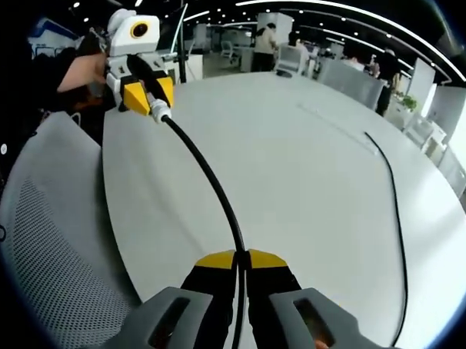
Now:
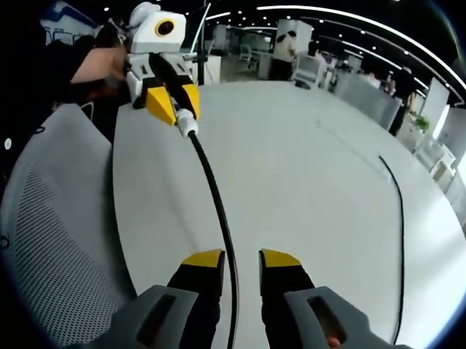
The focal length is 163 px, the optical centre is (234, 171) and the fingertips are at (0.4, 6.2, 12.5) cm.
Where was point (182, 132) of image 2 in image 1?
[156, 119]
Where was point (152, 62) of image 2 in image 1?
[130, 63]
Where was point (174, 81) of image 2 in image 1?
[151, 77]
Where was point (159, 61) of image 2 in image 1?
[136, 61]
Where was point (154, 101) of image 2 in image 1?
[130, 95]
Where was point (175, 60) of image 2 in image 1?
[152, 59]
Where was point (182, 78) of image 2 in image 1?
[158, 73]
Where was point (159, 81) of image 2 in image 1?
[136, 78]
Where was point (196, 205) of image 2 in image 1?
[185, 197]
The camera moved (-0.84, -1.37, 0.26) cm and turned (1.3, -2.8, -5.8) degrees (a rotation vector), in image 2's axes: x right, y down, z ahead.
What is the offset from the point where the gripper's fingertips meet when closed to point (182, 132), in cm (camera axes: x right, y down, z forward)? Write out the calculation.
Match in image 1: (156, 119)
Lens distortion: too large to triangulate
Estimated depth: about 14.6 cm
Right of the camera: about -4.9 cm
Down from the camera: about -3.7 cm
From the fingertips = (right, down, depth) - fingertips = (-4.9, -3.7, 14.6) - (0.4, 6.2, 12.5) = (-5.3, -9.9, 2.1) cm
If I closed now, would that point be between the fingertips? no
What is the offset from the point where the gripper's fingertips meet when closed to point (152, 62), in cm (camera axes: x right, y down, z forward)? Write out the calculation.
Match in image 1: (130, 63)
Lens distortion: too large to triangulate
Estimated depth: about 16.6 cm
Right of the camera: about -11.3 cm
Down from the camera: about -15.1 cm
From the fingertips = (right, down, depth) - fingertips = (-11.3, -15.1, 16.6) - (0.4, 6.2, 12.5) = (-11.7, -21.3, 4.1) cm
If I closed now, would that point be between the fingertips? no
